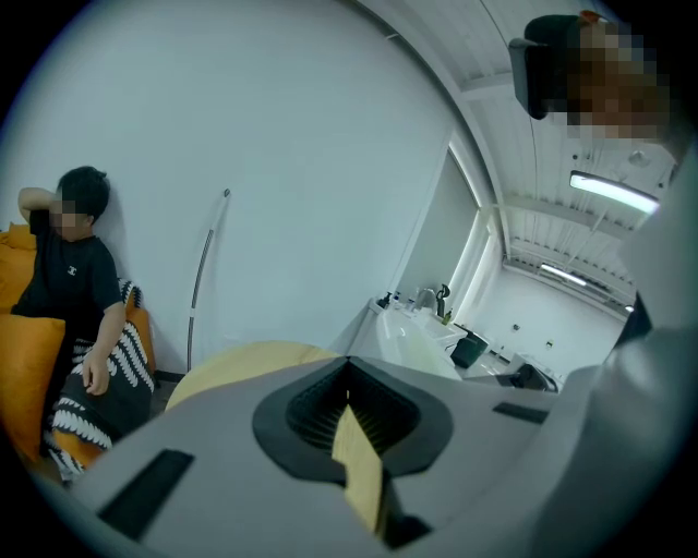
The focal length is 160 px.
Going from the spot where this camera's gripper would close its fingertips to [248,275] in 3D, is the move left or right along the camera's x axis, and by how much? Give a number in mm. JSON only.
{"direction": "left", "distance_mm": 454}

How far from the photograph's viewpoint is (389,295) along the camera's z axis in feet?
3.58

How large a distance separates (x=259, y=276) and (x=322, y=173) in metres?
0.55

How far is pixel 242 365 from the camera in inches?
13.11

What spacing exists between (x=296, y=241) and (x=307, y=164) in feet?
1.16

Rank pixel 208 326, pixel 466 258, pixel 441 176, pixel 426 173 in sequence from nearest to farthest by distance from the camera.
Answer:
1. pixel 208 326
2. pixel 426 173
3. pixel 441 176
4. pixel 466 258

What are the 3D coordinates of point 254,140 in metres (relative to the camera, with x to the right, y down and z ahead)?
(-0.374, -0.553, 0.481)

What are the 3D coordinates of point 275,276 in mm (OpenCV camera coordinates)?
(-345, -16, 731)

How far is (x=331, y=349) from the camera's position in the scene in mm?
1085

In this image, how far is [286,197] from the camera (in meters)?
0.64

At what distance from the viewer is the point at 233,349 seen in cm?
36.7

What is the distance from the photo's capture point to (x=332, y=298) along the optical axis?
3.102 feet

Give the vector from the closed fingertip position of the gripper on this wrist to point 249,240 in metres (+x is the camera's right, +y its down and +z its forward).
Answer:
(-0.426, -0.218, 0.508)

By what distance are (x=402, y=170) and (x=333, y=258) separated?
0.72m

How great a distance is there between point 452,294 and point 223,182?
2.69 metres

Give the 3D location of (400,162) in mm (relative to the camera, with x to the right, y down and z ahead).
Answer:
(320, -731, 880)

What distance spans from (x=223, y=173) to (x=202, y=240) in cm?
26.9

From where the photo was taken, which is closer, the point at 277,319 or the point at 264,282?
the point at 264,282

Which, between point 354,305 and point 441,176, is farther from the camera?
point 441,176

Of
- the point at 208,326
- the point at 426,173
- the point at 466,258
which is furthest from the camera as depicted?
the point at 466,258

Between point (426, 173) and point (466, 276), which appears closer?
point (426, 173)

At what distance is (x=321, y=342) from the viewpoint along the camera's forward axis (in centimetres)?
101.6

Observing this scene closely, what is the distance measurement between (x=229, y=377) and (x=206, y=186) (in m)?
0.65

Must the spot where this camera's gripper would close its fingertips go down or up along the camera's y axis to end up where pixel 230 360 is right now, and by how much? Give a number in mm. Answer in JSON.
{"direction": "down", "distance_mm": 144}

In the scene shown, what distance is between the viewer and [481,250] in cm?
248.2

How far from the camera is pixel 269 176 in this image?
1.874 feet

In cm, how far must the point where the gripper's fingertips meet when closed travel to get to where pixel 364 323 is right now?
104.2
